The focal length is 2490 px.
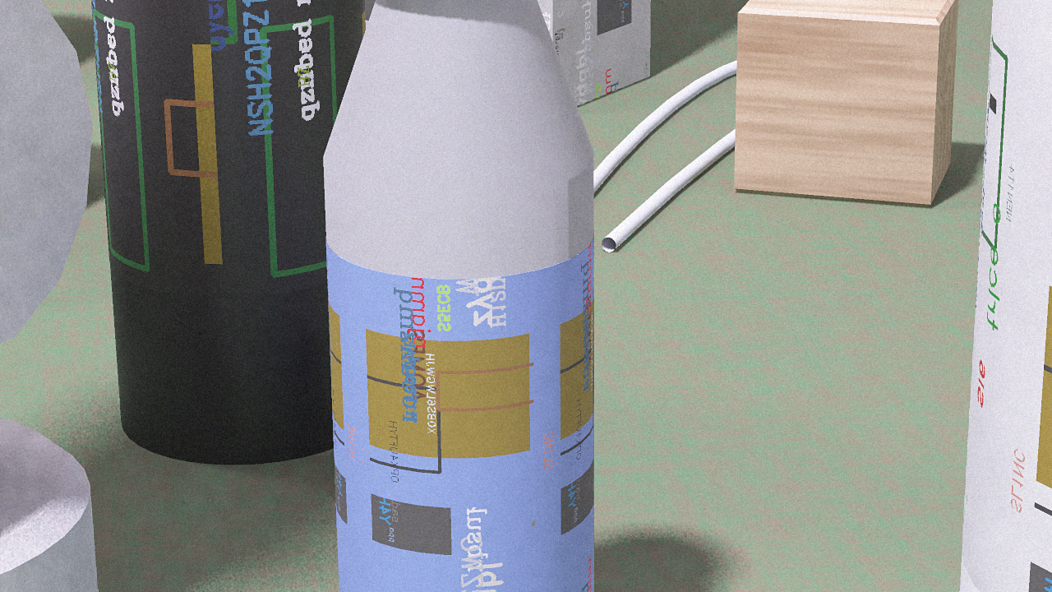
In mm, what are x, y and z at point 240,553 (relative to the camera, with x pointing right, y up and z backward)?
(-59, -53, -516)

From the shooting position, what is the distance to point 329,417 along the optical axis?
564mm

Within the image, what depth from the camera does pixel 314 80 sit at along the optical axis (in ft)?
1.759

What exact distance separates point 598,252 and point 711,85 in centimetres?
17.6

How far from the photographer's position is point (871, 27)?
71.3 centimetres

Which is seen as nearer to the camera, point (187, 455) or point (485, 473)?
point (485, 473)

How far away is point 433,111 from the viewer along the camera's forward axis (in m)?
0.410

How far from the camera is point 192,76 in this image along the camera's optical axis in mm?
528

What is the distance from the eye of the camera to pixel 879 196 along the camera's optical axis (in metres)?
0.729

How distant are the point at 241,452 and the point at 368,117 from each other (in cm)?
16.0

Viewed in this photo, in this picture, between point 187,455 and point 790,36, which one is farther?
point 790,36

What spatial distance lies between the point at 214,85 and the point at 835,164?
255 millimetres

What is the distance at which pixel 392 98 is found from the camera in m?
0.413

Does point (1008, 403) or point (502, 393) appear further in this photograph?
point (502, 393)

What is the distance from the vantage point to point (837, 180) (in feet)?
2.400

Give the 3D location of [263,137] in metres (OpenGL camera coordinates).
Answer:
(-0.056, 0.034, -0.534)

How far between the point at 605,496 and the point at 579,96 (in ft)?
1.013
